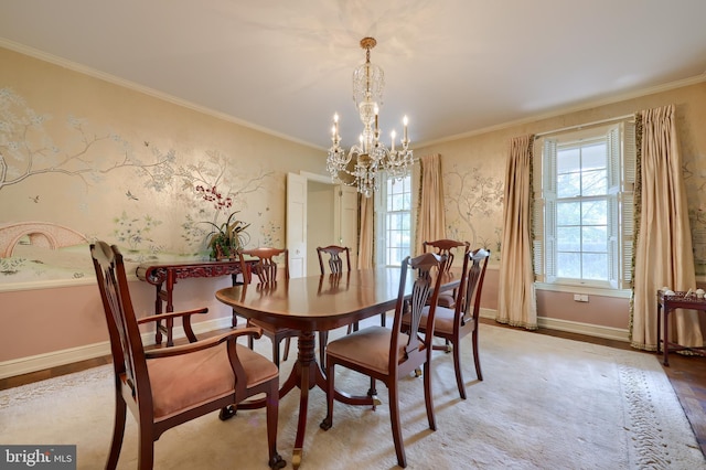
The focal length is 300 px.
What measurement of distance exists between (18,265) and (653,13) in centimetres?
504

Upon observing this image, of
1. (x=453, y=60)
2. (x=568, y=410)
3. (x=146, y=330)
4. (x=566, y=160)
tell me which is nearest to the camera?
(x=568, y=410)

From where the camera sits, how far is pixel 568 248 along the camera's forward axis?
140 inches

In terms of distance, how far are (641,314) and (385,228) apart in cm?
339

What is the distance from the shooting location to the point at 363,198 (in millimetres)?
5410

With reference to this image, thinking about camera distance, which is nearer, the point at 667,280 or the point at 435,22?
the point at 435,22

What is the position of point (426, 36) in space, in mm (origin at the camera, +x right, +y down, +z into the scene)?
(555, -1497, 2250)

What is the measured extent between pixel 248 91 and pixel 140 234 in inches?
72.0

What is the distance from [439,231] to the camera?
444 centimetres

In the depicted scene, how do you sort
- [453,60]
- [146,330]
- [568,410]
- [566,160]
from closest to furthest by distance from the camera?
[568,410] < [453,60] < [146,330] < [566,160]

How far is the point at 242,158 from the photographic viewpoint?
3.84 metres

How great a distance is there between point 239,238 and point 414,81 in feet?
8.83

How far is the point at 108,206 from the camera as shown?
281 cm

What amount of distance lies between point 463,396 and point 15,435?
2.65 metres

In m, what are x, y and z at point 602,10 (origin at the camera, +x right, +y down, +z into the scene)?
(1.67, -1.50, 1.99)

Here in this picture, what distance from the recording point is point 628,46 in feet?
7.72

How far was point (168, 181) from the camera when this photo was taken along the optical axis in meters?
3.20

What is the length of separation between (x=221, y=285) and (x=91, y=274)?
1.25 meters

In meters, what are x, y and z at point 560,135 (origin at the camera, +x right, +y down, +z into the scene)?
(2.48, -1.19, 3.56)

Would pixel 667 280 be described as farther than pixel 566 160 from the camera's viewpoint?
No

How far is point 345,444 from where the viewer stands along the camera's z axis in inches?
62.7

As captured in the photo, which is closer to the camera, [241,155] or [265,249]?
[265,249]

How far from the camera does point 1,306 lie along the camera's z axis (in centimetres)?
231
